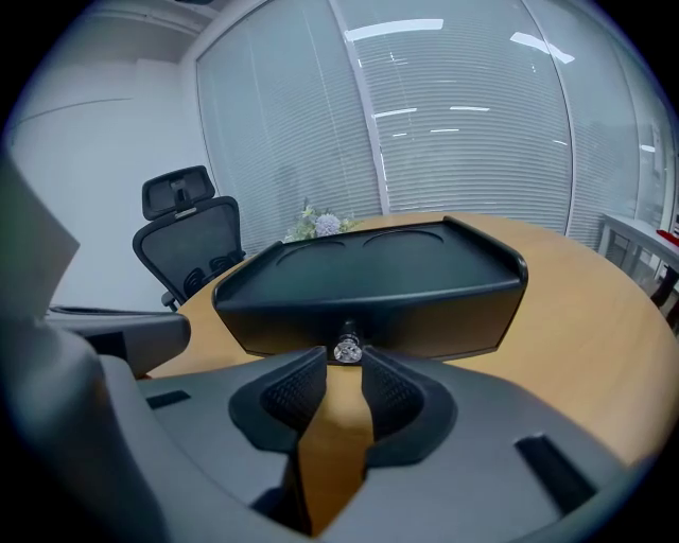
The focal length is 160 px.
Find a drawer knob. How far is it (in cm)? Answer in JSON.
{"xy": [347, 350], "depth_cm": 8.6}
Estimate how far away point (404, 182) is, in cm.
61.9
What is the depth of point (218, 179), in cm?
83.4
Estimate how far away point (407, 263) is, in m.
0.112
